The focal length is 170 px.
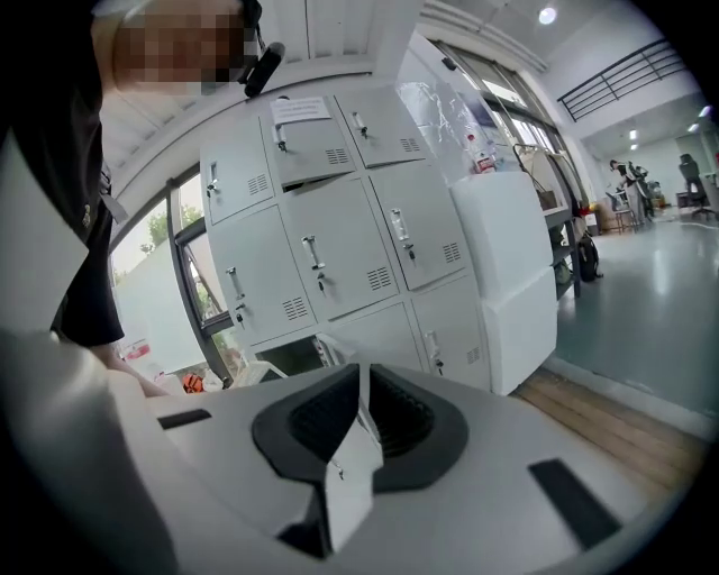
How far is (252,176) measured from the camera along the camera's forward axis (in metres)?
0.485

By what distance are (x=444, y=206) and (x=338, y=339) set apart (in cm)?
62.2

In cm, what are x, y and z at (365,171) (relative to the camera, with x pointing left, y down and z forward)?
(-0.7, -39.4, 53.4)

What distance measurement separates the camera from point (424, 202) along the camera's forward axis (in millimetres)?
565

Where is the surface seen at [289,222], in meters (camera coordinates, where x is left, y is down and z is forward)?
(0.242, -0.196, 0.510)

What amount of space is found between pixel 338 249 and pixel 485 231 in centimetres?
55.1

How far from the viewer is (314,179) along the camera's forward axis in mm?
496

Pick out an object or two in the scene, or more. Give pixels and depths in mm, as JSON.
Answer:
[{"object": "white cabinet", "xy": [504, 281], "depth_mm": 571}]

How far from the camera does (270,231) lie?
50.4cm

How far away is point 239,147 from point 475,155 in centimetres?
102.3

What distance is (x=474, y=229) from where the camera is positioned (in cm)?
58.0

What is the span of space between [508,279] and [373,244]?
574 millimetres

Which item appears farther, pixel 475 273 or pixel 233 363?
pixel 233 363

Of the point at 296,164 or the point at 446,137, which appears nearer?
the point at 296,164

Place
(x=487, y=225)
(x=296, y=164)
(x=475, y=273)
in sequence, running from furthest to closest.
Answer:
(x=475, y=273)
(x=487, y=225)
(x=296, y=164)

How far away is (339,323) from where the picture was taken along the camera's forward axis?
21.52 inches

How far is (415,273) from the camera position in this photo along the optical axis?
22.39 inches

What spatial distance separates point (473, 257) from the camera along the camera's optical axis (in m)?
0.621
